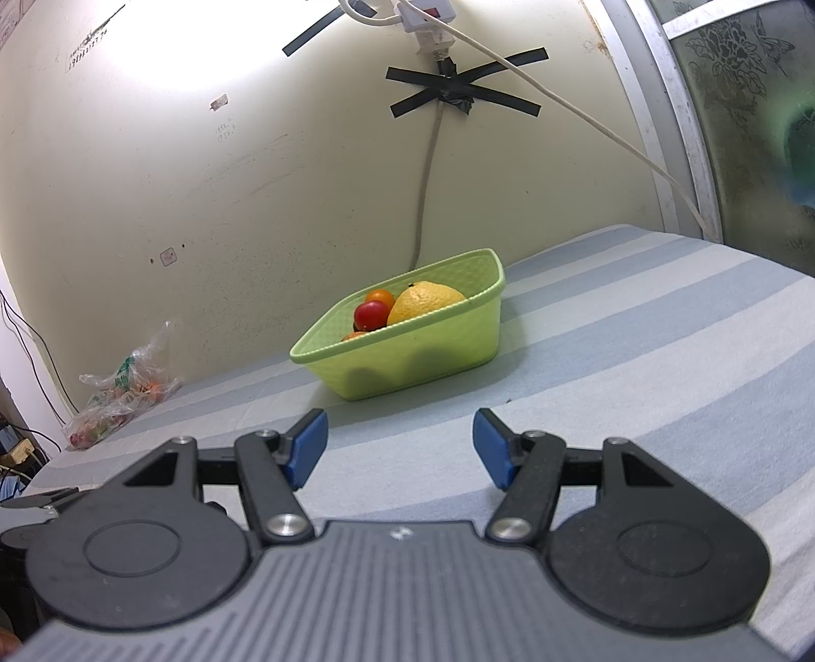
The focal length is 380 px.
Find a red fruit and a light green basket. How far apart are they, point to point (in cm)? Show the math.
Red fruit: at (372, 313), depth ≈ 30.3 cm
Light green basket: at (454, 338), depth ≈ 25.1 cm
Difference in the image plane ≈ 6.1 cm
Depth difference = 30.3 - 25.1 = 5.2 cm
Straight-line distance = √(difference in the image plane² + depth difference²) = √(6.1² + 5.2²) = 8.0 cm
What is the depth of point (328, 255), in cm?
52.3
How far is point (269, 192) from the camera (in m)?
0.493
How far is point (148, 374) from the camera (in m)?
0.578
